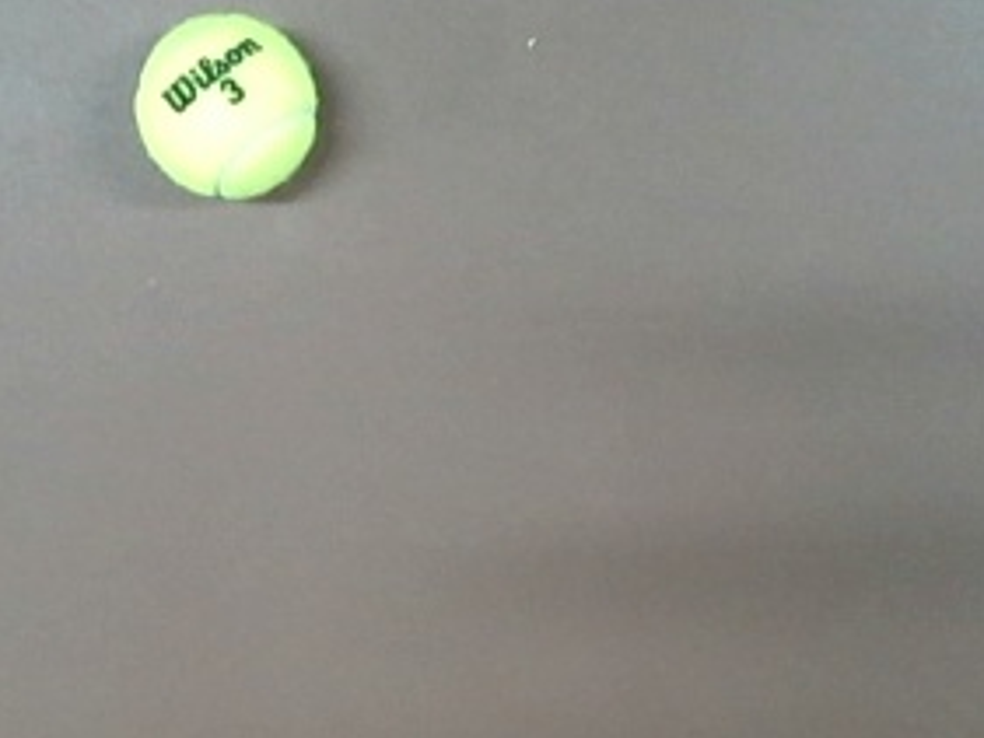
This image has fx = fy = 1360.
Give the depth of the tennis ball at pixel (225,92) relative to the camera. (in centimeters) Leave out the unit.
49.3
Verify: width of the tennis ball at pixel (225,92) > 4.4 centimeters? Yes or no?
yes
